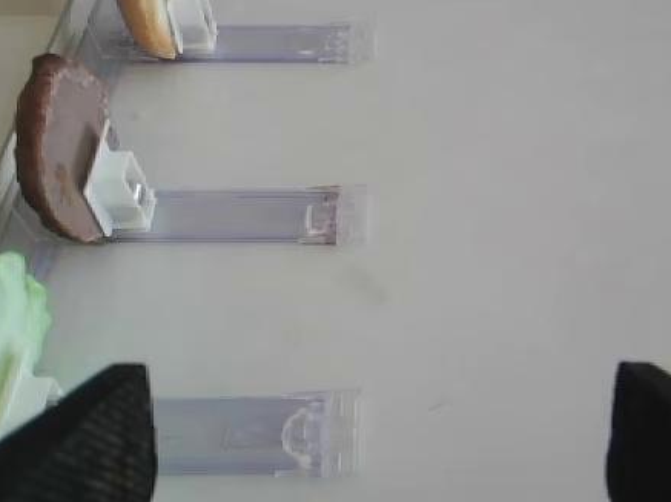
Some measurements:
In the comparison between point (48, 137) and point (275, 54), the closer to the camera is point (48, 137).
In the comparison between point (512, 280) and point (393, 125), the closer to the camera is point (512, 280).
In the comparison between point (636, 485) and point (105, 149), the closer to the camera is point (636, 485).
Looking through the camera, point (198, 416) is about thirty-four centimetres away.
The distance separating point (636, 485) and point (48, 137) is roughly thirty centimetres.
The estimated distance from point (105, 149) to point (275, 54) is fifteen centimetres.
